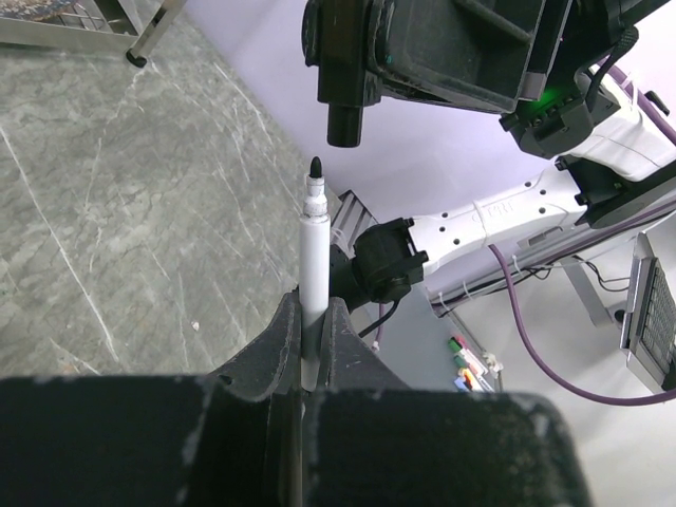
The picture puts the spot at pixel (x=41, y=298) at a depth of 11.7 inches.
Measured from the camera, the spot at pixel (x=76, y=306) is 12.3 inches away.
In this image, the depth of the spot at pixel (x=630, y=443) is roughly 41.7 inches.
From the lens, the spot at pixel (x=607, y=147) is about 13.8 inches away.
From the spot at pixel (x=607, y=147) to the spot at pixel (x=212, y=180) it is 16.4 inches.
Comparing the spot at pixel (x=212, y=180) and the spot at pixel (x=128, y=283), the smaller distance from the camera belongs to the spot at pixel (x=128, y=283).
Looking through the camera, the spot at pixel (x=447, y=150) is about 28.5 inches away.
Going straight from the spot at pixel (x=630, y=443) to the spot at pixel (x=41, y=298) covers 51.9 inches.
